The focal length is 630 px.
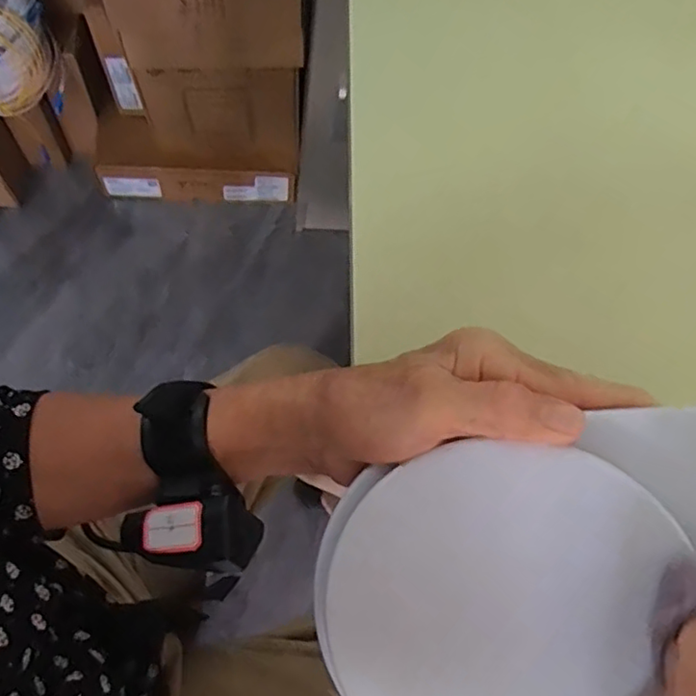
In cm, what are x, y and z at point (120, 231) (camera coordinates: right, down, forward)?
(-43.1, -22.0, 116.8)

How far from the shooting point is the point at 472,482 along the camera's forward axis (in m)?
0.255

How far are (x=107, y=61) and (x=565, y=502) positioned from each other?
1.062 metres

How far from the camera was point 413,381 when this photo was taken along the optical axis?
260 mm

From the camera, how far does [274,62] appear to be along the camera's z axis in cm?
91.0

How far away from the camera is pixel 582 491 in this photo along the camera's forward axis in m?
0.248

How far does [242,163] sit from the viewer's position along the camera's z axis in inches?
46.01

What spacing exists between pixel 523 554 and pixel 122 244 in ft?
3.513

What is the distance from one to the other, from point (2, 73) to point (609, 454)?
3.438 feet

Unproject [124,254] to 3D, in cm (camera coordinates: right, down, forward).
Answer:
(-42.0, -17.5, 115.7)

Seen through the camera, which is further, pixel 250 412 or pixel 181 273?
pixel 181 273

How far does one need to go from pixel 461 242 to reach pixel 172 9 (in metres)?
0.672

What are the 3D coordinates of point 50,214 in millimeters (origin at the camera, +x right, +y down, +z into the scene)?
(-570, -256, 1170)

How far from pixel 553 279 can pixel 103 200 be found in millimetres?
1027

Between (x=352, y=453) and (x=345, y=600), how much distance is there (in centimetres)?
6.0

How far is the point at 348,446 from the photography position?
0.268 metres

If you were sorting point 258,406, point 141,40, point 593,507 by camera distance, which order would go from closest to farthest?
1. point 593,507
2. point 258,406
3. point 141,40

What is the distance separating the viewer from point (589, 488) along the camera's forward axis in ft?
0.812

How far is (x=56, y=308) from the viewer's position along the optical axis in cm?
111.3

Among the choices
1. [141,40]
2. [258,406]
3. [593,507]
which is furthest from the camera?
[141,40]

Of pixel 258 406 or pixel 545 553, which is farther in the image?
pixel 258 406

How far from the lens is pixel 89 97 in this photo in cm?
110.8
